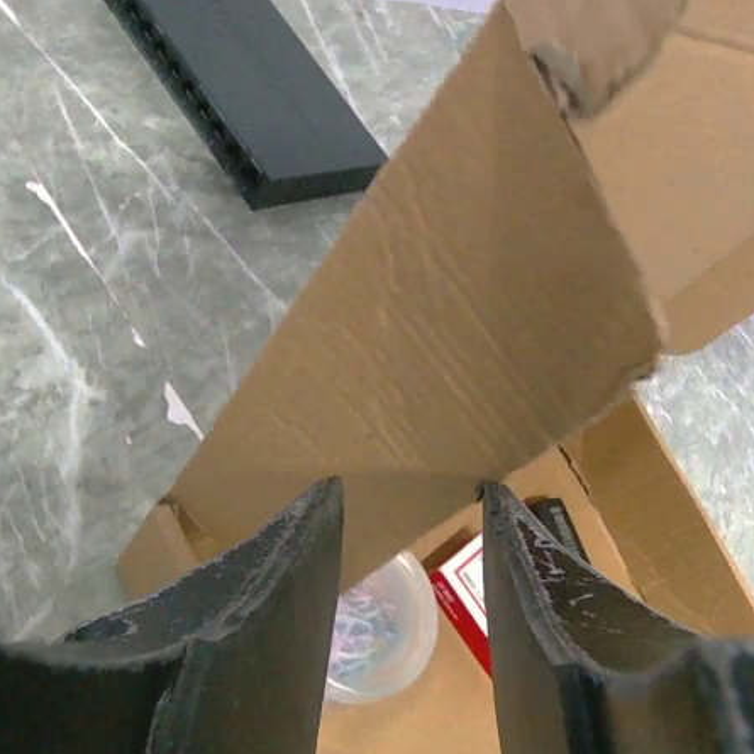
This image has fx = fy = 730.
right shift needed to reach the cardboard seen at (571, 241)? Yes.
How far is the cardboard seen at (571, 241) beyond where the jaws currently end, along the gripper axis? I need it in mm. 14mm.
